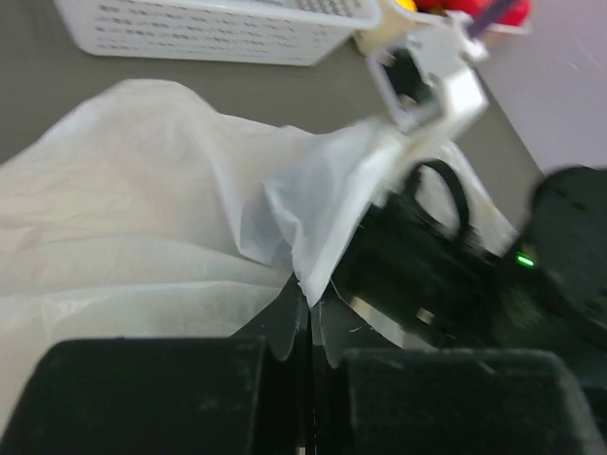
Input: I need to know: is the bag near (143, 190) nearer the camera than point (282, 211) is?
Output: no
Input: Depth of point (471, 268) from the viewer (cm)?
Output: 16.6
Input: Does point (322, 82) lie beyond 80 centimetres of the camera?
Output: no
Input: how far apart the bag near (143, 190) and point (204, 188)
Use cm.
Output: 4.6
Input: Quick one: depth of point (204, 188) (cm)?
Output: 29.1
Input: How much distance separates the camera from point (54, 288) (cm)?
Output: 24.0
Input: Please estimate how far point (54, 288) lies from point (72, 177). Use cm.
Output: 8.3
